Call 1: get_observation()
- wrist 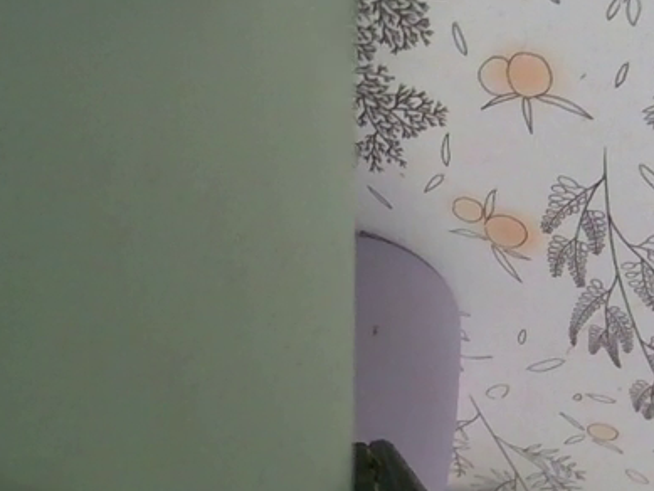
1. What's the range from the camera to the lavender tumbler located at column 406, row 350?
Somewhere near 7.3 in.
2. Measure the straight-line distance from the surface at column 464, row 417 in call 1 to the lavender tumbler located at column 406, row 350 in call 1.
Estimated: 3.4 in.
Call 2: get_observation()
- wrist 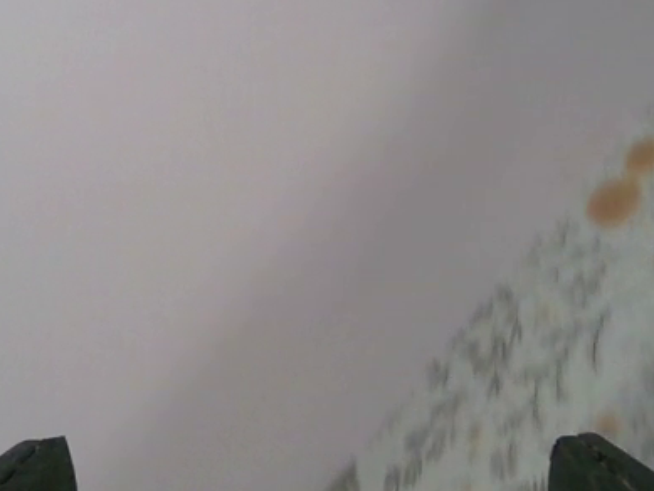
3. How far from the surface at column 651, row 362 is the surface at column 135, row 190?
The distance is about 13.0 in.
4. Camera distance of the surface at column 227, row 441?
21.2 in.
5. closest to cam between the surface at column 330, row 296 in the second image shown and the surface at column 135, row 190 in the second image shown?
The surface at column 135, row 190 in the second image shown sits closer.
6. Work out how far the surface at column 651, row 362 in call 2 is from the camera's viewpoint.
I'd say 18.1 in.
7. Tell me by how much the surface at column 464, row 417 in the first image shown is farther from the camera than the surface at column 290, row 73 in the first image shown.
Just about 6.3 in.
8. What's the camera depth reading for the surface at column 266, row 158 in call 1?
Around 3.3 in.
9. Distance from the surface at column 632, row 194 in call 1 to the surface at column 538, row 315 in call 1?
Around 2.1 in.
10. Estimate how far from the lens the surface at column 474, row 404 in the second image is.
About 21.1 in from the camera.
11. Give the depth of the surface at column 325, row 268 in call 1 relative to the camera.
Roughly 3.3 in from the viewpoint.
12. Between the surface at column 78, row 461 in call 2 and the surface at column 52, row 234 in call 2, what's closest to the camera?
The surface at column 52, row 234 in call 2, I think.
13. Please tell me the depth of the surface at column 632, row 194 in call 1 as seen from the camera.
It's 6.5 in away.
